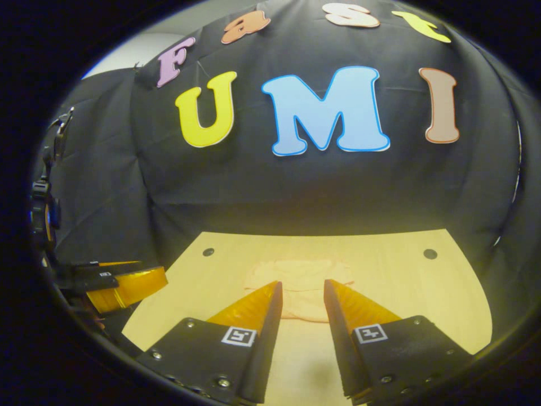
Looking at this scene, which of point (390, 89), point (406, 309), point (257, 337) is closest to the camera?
point (257, 337)

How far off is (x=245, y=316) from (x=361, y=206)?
64.8 cm

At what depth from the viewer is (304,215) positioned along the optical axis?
73.2 centimetres

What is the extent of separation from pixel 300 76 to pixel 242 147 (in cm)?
41.0

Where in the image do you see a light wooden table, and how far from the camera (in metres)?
(418, 293), 0.310 metres

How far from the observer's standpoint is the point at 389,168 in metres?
0.530

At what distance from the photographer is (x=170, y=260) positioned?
125.4cm

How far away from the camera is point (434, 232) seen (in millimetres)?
510

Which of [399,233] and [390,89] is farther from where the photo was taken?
[399,233]

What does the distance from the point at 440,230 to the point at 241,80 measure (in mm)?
1137

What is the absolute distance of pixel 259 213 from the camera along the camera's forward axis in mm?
806

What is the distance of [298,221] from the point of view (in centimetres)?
75.1

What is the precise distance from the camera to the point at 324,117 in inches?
22.23

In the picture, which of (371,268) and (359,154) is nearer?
(371,268)

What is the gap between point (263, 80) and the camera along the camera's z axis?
58.8 centimetres

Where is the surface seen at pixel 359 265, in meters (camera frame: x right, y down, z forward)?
(0.284, 0.235, 0.505)

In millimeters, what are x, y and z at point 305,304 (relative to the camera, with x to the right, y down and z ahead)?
(82, 307, 403)

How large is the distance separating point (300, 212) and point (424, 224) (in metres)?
0.534

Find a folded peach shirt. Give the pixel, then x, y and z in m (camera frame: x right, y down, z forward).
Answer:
(300,273), at (0.090, 0.257, 0.531)
